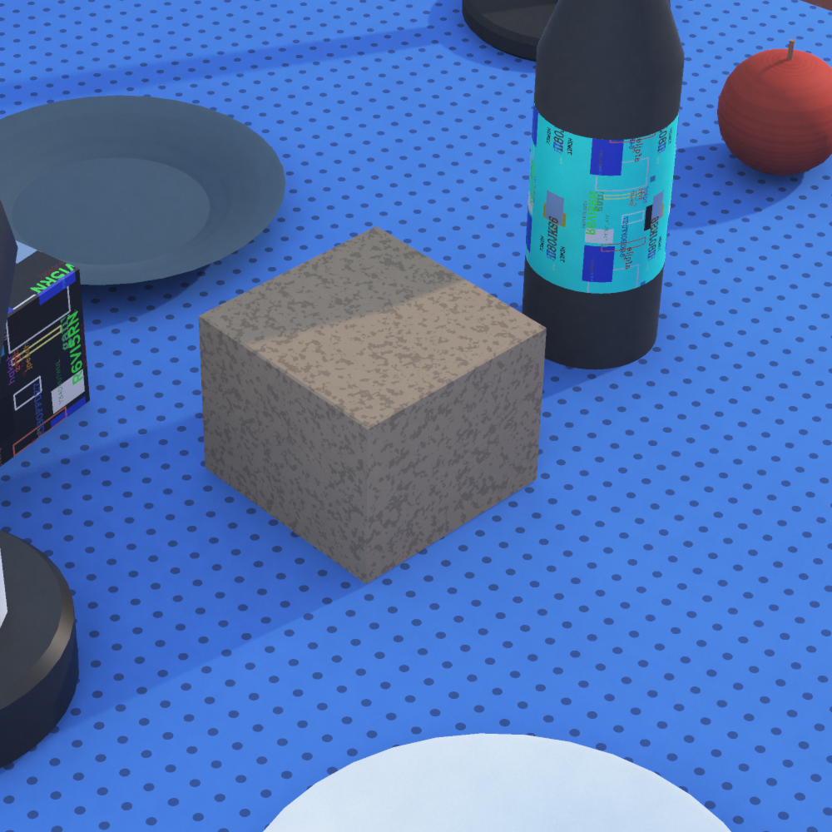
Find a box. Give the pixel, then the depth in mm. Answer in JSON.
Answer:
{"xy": [371, 400], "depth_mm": 888}

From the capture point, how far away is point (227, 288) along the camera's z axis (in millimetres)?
1078

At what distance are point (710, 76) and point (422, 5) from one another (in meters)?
0.164

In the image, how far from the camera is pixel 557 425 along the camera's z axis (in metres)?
1.003

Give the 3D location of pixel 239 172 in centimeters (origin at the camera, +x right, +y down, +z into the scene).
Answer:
(-8.3, -11.5, 113.3)

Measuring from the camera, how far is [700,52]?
1.257m

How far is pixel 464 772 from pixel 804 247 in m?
0.388

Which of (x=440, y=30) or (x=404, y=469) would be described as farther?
(x=440, y=30)

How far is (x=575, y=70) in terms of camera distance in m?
0.952

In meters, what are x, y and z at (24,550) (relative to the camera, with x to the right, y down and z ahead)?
(-0.144, 0.049, 0.881)

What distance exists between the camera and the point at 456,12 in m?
1.286

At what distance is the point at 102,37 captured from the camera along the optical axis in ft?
4.125

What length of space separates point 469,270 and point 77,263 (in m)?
0.177

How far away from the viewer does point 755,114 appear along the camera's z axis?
3.700 ft

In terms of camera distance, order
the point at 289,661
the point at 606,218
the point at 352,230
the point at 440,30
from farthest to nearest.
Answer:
the point at 440,30 > the point at 352,230 > the point at 606,218 > the point at 289,661

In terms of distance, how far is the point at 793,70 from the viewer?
1129mm

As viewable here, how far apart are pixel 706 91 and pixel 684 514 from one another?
338 millimetres

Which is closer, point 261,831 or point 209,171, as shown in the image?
point 261,831
